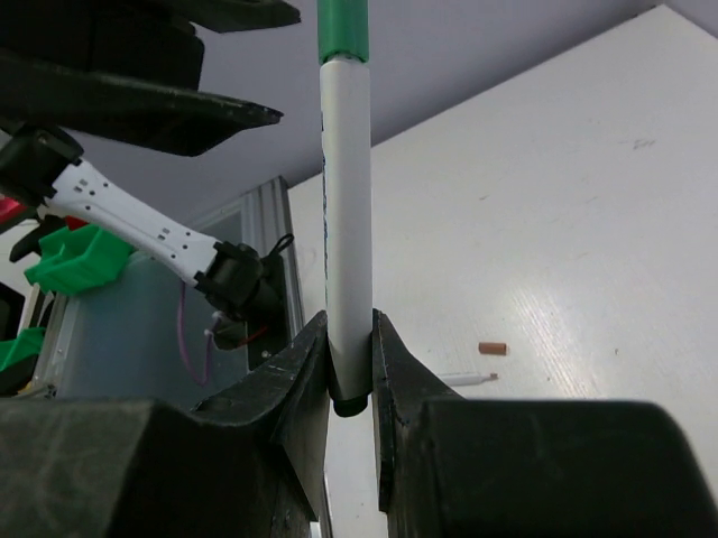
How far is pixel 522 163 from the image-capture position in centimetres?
65.1

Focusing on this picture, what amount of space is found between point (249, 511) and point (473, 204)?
0.627 meters

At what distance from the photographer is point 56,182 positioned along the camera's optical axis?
0.491 metres

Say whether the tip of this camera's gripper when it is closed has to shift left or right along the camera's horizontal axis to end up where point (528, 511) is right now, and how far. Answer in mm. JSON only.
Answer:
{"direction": "right", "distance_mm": 16}

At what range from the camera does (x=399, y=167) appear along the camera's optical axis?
2.469ft

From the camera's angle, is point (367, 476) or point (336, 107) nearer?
point (336, 107)

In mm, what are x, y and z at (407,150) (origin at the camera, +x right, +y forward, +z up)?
(70, 767, 202)

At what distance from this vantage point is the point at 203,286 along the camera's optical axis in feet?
1.845

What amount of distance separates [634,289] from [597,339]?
0.073 meters

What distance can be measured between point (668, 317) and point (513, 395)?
0.597 ft

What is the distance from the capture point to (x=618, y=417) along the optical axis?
1.33 inches

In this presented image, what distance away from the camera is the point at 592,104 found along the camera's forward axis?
654 mm

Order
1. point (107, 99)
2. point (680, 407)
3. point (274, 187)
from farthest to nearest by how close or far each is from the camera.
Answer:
point (274, 187) > point (680, 407) > point (107, 99)

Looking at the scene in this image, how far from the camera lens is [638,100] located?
62.3cm

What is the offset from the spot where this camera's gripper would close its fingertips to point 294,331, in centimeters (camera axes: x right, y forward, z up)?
(-10.2, 50.0, -7.6)

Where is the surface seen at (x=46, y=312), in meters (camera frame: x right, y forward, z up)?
(-0.877, 1.192, -0.124)

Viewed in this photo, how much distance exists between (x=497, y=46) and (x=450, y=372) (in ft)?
1.842

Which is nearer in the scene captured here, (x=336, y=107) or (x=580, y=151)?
(x=336, y=107)

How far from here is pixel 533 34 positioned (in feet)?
2.440

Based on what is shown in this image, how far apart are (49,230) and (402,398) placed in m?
1.559

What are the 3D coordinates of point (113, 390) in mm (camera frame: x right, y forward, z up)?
(-437, 753, -213)

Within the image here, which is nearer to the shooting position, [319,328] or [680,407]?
[319,328]

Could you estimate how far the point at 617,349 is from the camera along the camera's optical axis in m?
0.468

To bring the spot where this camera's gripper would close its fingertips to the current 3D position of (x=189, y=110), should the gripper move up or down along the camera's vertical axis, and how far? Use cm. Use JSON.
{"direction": "up", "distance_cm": 7.9}

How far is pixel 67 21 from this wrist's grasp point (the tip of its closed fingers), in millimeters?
172

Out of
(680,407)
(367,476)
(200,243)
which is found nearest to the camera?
(680,407)
